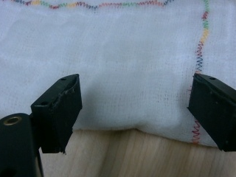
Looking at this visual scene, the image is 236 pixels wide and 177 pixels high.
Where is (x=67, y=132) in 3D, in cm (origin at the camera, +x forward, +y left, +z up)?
(8.1, 2.5, -2.2)

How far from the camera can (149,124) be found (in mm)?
107

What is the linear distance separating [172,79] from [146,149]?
0.166 feet

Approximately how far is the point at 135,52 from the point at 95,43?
0.114 ft

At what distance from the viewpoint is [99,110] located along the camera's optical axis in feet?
0.335

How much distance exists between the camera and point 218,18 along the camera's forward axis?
0.129m

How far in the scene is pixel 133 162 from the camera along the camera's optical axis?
10.3 cm

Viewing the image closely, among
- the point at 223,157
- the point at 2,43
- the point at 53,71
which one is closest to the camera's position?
the point at 223,157

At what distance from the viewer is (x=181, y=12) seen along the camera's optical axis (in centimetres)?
13.8

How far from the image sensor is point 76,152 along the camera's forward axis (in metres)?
0.109

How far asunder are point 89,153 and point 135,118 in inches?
1.54

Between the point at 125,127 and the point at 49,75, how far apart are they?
0.066 meters

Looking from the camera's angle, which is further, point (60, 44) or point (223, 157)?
point (60, 44)

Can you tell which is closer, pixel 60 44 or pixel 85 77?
pixel 85 77

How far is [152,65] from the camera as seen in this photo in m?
0.122

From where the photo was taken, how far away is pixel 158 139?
0.346 ft

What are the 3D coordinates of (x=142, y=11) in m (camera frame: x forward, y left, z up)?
(0.144, -0.023, 0.070)
